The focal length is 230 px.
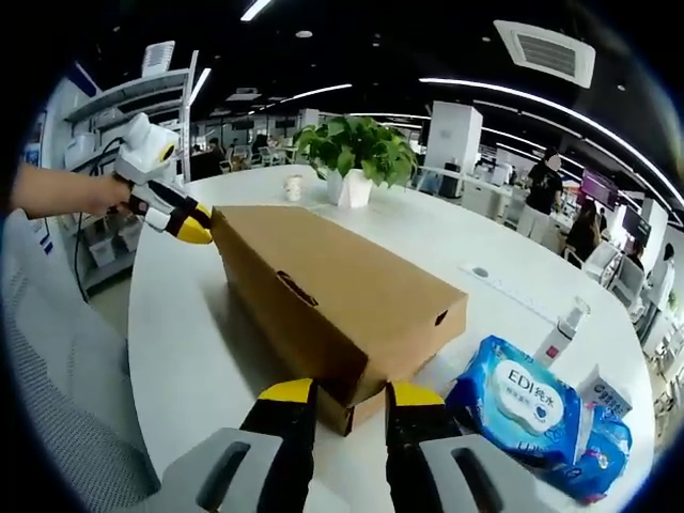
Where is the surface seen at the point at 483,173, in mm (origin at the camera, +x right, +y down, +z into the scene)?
(3008, -2334, 4115)

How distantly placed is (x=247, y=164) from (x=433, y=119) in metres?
4.548

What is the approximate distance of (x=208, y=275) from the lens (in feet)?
1.103

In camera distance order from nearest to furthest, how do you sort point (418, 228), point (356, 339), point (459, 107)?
point (356, 339) < point (418, 228) < point (459, 107)

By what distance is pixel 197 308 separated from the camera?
0.269 m

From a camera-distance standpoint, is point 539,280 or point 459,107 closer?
point 539,280

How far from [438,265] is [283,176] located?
1.046 meters

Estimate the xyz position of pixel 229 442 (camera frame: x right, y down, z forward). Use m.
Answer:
(-0.040, 0.055, 0.051)

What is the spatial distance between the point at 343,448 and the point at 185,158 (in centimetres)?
213.3

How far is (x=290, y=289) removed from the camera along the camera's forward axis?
0.436 feet

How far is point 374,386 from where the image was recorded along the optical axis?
11.0 cm

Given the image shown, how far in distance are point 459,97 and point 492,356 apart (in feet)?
18.918

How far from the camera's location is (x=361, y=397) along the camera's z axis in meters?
0.106

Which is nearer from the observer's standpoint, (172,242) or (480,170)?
(172,242)

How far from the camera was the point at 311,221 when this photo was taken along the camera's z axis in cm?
25.7

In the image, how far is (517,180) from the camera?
4400 millimetres

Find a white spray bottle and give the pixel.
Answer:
(561, 332)

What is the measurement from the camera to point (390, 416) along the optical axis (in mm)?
81
